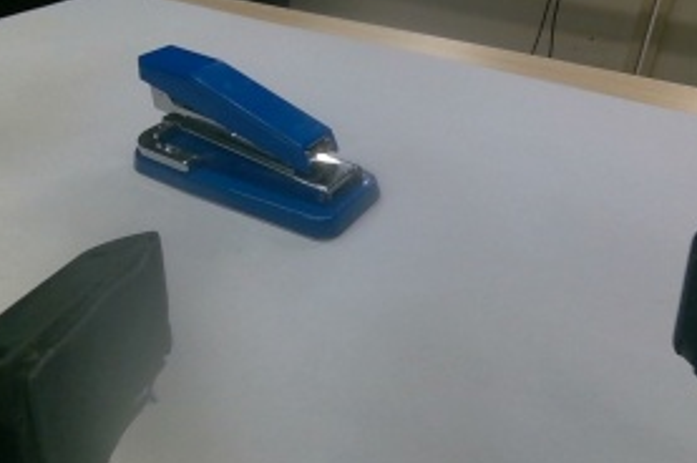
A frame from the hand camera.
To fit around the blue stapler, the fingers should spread two inches.
